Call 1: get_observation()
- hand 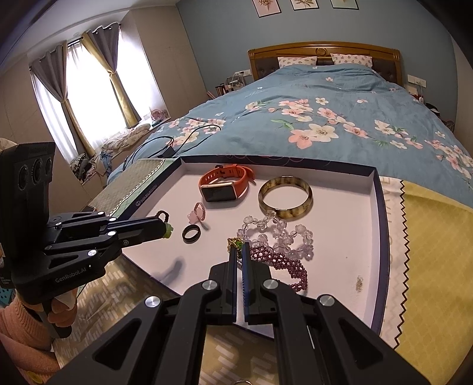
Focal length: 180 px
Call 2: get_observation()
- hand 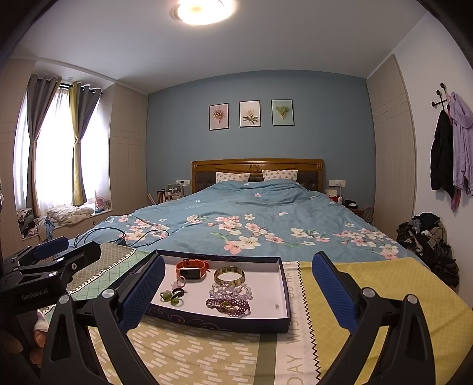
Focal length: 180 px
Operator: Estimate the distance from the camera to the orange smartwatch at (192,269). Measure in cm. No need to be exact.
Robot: 34 centimeters
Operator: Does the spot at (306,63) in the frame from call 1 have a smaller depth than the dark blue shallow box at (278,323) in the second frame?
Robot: no
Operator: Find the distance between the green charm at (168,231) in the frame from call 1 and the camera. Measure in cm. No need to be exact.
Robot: 16 centimeters
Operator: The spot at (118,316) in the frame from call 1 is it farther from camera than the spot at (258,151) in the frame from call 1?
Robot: no
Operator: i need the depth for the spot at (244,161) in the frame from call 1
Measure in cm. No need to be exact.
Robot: 25 centimeters
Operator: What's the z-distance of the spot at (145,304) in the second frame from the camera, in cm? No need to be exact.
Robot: 7 centimeters
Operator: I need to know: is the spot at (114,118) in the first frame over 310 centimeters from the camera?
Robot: no
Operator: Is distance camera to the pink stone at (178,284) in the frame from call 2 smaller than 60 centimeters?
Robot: yes
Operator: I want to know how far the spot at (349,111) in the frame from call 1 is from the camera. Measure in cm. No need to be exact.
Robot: 58 centimeters
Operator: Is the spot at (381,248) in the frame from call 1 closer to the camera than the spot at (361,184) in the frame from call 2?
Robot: yes
